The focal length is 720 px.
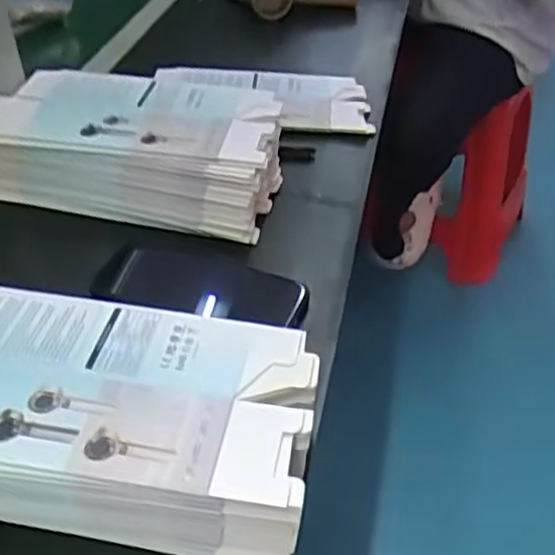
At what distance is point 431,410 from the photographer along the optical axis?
1830mm

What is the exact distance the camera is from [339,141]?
2.299 feet

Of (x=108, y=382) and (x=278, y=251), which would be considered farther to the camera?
(x=278, y=251)

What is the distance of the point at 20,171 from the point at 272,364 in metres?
0.31

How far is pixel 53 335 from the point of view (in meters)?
0.41

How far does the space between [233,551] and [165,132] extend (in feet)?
1.10

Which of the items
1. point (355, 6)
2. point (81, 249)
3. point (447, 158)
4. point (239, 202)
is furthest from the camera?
point (447, 158)

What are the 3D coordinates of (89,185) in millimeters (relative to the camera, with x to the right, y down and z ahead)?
(-151, -74, 583)

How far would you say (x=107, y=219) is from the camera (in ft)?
1.99

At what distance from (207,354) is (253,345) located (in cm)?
2.6

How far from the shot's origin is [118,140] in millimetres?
576

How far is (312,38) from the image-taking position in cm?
103.4

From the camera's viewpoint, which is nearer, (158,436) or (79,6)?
(158,436)

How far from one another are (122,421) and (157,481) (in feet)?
0.13

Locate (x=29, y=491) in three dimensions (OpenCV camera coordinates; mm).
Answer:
(-122, 106, 360)

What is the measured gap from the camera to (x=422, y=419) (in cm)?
181.6

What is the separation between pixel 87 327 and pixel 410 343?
1.35 m

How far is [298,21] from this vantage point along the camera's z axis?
1.02 m

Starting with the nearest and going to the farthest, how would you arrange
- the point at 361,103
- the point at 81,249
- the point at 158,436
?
the point at 158,436
the point at 81,249
the point at 361,103

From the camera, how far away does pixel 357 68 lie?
1129 millimetres

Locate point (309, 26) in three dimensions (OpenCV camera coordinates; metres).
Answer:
(0.046, -0.357, 1.018)

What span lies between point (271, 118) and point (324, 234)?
108 mm

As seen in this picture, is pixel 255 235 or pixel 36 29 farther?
pixel 36 29
